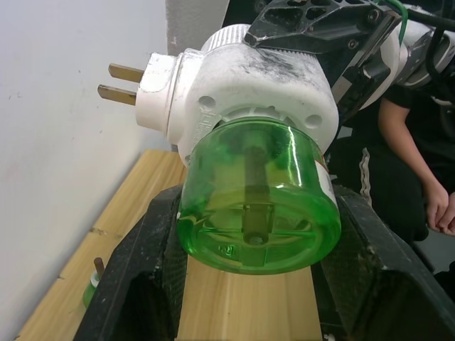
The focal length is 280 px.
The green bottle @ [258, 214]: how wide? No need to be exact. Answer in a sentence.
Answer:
I'd put it at 0.04 metres.
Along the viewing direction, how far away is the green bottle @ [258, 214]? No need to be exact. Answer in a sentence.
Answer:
That's 0.06 metres.
